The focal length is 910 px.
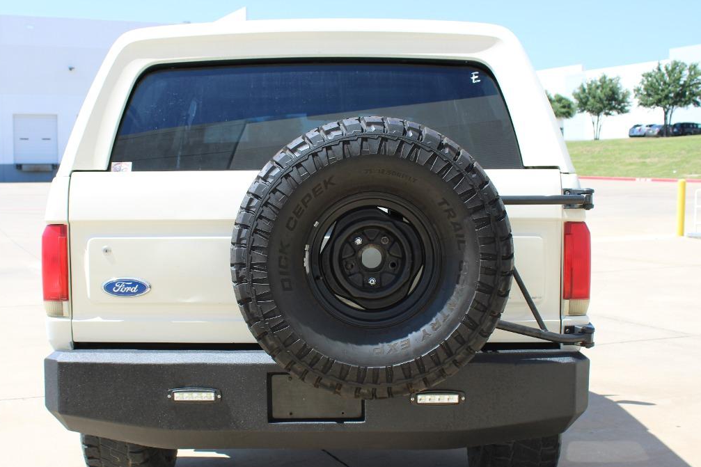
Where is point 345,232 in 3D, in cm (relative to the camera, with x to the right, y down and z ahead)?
(-2, 0, 297)

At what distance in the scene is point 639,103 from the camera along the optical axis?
7575 centimetres

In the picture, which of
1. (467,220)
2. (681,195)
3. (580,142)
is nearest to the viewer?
(467,220)

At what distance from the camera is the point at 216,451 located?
4643 mm

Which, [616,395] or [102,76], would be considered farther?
[616,395]

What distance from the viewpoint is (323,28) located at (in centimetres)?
349

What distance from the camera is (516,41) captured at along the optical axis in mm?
3570

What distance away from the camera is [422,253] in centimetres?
300

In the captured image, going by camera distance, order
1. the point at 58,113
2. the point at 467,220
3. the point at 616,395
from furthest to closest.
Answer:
1. the point at 58,113
2. the point at 616,395
3. the point at 467,220

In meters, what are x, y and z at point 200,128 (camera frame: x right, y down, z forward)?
(-0.58, -0.41, 3.51)

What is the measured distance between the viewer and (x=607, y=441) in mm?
4895

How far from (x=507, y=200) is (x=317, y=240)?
712 millimetres

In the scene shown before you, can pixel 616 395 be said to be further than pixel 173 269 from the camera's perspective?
Yes

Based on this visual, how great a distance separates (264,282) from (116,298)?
0.70 meters

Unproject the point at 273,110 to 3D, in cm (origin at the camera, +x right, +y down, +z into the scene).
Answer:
(-30, -48, 354)

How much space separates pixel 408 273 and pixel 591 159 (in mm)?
51581

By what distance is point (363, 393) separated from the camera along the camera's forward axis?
2862 mm

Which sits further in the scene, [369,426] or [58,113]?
[58,113]

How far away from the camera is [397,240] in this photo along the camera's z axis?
2.99 metres

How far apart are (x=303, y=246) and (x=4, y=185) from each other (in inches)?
1550

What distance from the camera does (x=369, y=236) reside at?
2974 mm

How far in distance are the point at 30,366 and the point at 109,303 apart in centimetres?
359

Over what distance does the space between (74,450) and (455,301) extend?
2631 mm
